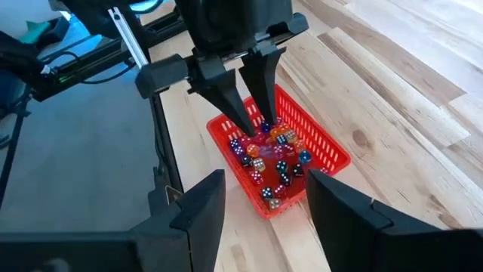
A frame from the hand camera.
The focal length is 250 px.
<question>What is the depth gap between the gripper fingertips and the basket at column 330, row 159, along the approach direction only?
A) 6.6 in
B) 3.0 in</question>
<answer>A) 6.6 in</answer>
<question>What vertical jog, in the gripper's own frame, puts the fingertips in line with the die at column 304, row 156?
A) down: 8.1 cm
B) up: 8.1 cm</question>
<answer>A) down: 8.1 cm</answer>
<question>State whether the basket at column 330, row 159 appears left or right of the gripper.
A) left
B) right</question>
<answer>B) right</answer>
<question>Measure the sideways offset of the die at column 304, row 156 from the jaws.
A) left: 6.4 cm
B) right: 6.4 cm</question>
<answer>B) right: 6.4 cm</answer>
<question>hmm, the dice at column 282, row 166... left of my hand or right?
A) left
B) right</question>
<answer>B) right</answer>
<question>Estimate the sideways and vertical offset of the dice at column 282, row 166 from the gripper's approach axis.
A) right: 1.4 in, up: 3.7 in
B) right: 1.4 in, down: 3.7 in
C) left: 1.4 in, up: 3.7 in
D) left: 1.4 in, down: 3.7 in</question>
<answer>B) right: 1.4 in, down: 3.7 in</answer>
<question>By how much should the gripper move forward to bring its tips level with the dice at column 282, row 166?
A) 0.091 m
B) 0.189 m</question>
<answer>B) 0.189 m</answer>
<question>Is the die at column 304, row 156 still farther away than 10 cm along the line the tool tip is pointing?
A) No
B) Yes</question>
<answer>B) Yes</answer>
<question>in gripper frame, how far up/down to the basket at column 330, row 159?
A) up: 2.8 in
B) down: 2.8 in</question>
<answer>B) down: 2.8 in</answer>
